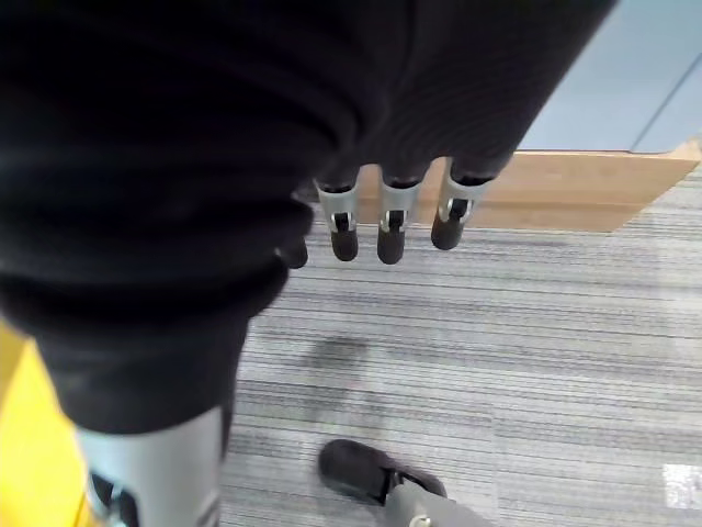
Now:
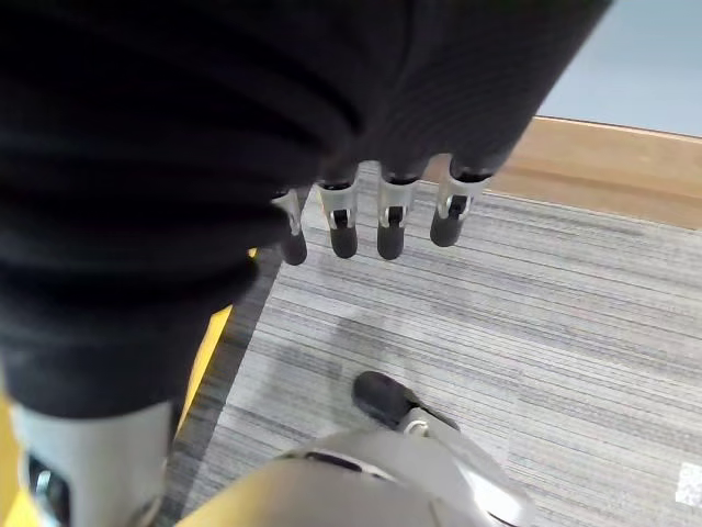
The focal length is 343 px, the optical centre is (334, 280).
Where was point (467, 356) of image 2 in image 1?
[434, 399]
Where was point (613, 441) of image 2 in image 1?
[595, 459]
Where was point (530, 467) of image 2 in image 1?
[522, 509]
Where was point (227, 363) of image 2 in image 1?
hidden
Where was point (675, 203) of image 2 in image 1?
[589, 211]
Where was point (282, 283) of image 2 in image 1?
hidden
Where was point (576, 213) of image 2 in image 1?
[502, 233]
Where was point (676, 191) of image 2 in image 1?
[588, 200]
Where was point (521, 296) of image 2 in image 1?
[472, 324]
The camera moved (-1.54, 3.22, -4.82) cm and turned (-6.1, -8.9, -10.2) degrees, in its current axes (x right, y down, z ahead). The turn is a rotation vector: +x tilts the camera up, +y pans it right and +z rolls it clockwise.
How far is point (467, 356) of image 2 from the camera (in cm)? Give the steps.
In image 1: (434, 399)
Lens distortion: small
Corrected for the turn = (434, 399) rotated by (6.1, 8.9, 10.2) degrees = (470, 385)
Shift in y = 385 - 356 = 29 px
Pixels from centre = 385 - 280 = 105 px
Depth = (focal length · move down - pixels from centre · move ahead) / shift = (343 · 3.22 - 105 · (-4.82)) / 29 = (1104.46 - (-506.1)) / 29 = 1610.56 / 29 = 55.5 cm
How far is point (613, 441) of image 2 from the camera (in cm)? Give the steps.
In image 1: (595, 459)
Lens distortion: small
Corrected for the turn = (595, 459) rotated by (6.1, 8.9, 10.2) degrees = (633, 485)
Shift in y = 485 - 441 = 44 px
Pixels from centre = 485 - 280 = 205 px
Depth = (focal length · move down - pixels from centre · move ahead) / shift = (343 · 3.22 - 205 · (-4.82)) / 44 = (1104.46 - (-988.1)) / 44 = 2092.56 / 44 = 47.6 cm
